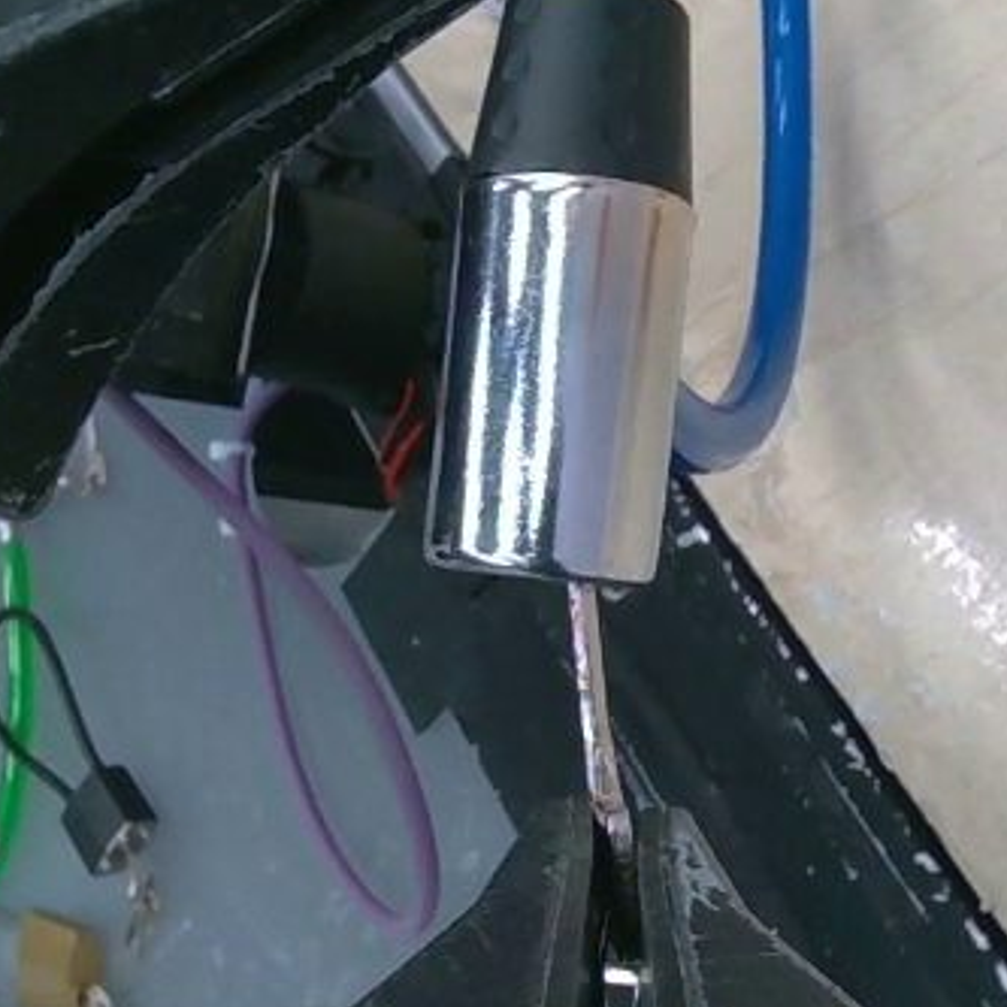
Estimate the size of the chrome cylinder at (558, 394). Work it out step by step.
Real span: about 3.8 cm
Endpoints: (539, 575), (582, 178)
Span in the image = sqrt((582 - 539)^2 + (575 - 178)^2) = 399 px
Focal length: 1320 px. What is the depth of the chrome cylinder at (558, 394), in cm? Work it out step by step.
Distance from the camera = focal length * real span / span in the image = 1320 * 3.8 / 399 = 12.6 cm
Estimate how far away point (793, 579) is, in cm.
35.4
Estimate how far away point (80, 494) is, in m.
0.574
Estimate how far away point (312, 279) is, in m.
0.380
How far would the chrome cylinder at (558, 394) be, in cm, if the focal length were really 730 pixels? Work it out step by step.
Distance from the camera = focal length * real span / span in the image = 730 * 3.8 / 399 = 7.0 cm
